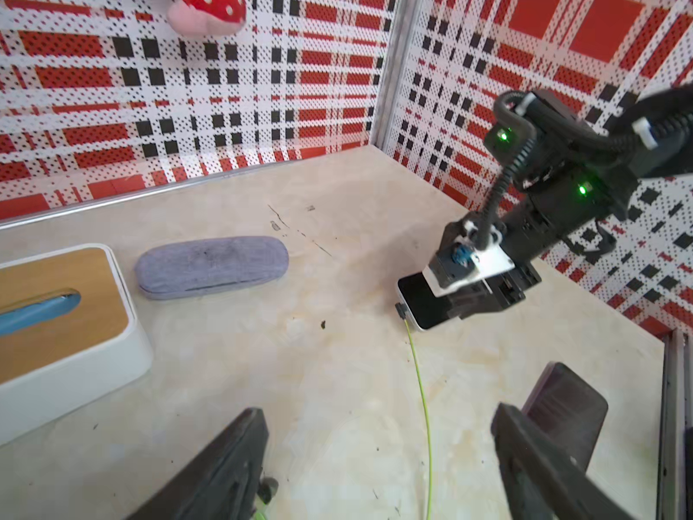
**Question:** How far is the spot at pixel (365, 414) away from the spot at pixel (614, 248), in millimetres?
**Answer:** Around 541 millimeters.

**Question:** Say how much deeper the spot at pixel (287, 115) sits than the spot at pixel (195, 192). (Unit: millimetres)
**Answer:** Around 110 millimeters.

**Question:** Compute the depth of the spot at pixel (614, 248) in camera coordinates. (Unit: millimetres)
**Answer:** Around 489 millimeters.

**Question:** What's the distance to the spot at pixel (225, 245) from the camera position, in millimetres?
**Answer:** Around 377 millimeters.

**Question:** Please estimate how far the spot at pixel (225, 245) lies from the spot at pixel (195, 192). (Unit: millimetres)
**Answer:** Around 181 millimeters.

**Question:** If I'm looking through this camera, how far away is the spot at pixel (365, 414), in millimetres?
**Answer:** Around 300 millimeters.

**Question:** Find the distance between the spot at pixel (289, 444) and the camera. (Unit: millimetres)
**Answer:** Around 275 millimeters.

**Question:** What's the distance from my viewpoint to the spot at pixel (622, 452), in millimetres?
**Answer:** Around 303 millimeters.

